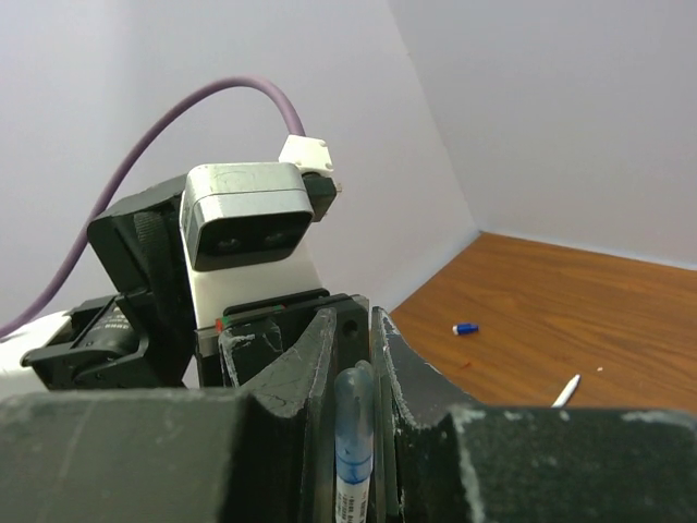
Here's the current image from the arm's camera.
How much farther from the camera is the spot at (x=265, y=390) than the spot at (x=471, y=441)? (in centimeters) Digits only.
4.9

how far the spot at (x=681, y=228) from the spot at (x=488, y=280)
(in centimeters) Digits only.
29.7

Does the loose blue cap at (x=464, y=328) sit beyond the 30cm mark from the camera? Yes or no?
Yes

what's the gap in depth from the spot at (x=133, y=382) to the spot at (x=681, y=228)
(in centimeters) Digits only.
33.1

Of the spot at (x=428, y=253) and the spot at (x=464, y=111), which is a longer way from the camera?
spot at (x=428, y=253)

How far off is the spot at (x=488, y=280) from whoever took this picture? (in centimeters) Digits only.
77.6

